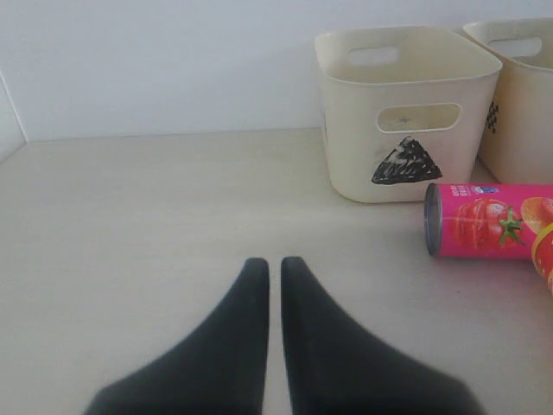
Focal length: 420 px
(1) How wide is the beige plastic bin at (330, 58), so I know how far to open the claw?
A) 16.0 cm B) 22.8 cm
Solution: A
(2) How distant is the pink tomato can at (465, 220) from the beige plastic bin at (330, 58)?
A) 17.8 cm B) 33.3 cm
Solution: B
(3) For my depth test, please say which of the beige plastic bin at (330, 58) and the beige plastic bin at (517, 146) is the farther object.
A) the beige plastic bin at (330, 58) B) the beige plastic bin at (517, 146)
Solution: A
